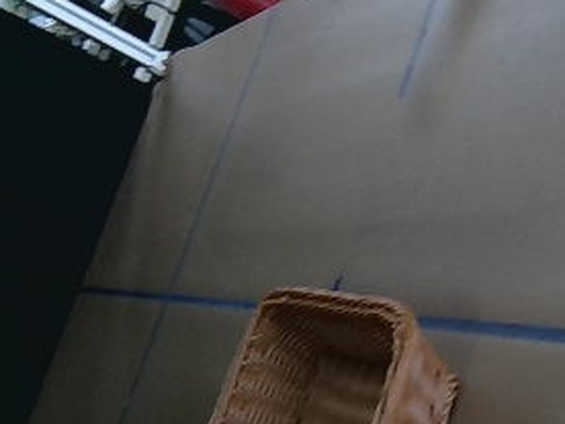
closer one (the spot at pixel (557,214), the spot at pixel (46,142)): the spot at pixel (557,214)
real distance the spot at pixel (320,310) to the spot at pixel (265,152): 17.1 in
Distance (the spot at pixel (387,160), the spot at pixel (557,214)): 9.9 in
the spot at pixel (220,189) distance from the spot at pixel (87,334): 14.7 in
